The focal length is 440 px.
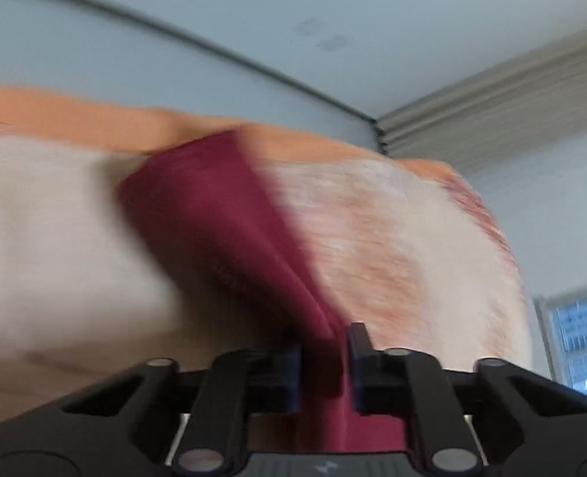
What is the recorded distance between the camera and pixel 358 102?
2018 mm

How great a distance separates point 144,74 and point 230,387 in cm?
118.4

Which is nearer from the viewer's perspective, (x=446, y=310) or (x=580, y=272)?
(x=446, y=310)

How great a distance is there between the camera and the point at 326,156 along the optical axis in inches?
9.52

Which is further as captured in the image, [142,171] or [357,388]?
[142,171]

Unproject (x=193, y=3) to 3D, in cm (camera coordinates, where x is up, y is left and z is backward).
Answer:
(64.0, 28.4, -104.8)

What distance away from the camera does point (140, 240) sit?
126 mm

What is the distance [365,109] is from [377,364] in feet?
7.093

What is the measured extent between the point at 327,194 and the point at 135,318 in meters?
0.136

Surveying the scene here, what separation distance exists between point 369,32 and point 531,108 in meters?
1.110

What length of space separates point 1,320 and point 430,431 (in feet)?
0.321

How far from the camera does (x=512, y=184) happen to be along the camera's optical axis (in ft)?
6.893

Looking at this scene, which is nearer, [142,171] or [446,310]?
[142,171]

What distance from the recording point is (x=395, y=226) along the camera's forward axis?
0.259 metres

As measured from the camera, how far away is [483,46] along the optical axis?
5.713ft

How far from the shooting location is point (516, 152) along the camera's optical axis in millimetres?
2043

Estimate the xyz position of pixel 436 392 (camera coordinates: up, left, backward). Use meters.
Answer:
(-0.030, -0.027, -0.077)

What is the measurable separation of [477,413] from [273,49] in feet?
4.899

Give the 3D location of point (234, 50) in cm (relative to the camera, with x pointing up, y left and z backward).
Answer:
(62.1, 20.2, -134.4)

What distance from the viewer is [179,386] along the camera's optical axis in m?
0.089

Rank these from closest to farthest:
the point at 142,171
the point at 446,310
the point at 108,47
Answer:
the point at 142,171 → the point at 446,310 → the point at 108,47

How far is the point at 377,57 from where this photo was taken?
163.1 cm

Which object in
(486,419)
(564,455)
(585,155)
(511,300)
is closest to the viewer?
(564,455)
